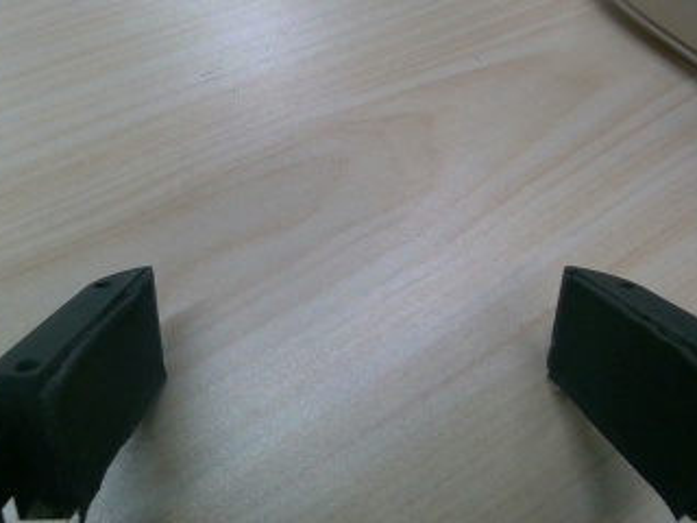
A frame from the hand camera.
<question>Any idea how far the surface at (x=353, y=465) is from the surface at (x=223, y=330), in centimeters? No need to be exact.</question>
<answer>about 4cm</answer>
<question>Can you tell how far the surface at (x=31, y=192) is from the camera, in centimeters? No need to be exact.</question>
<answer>about 13cm</answer>
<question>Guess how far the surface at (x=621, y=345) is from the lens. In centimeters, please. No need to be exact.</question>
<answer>about 8cm</answer>
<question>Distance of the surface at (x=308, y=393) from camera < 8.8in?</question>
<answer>yes</answer>
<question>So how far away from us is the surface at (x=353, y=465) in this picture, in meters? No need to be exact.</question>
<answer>about 0.10m</answer>
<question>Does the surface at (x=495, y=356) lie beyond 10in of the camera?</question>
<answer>no</answer>
